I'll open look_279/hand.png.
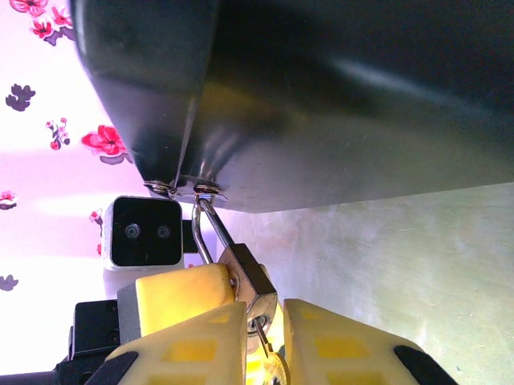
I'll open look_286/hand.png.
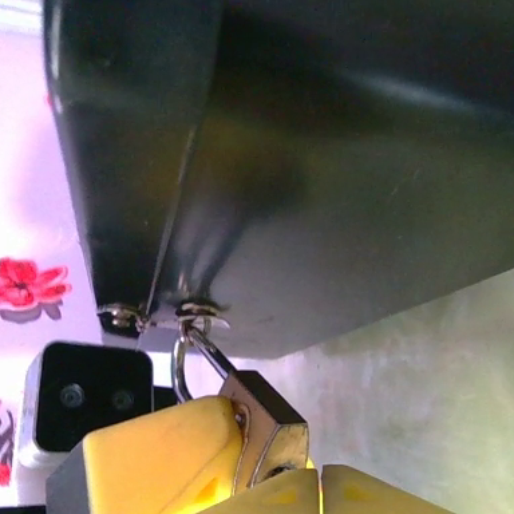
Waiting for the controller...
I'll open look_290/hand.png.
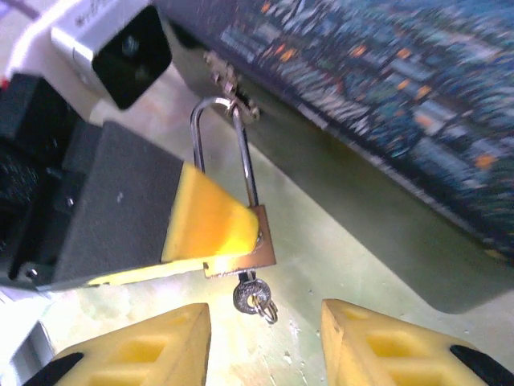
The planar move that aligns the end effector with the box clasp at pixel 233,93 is 0.012 meters left and 0.056 meters up.
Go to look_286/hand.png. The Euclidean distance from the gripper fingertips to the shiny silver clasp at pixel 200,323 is 0.081 meters.
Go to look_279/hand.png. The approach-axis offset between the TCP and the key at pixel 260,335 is 0.009 meters.
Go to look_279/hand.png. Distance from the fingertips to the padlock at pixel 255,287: 0.009 meters.
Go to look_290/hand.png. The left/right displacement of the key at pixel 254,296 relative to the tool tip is 0.004 meters left.
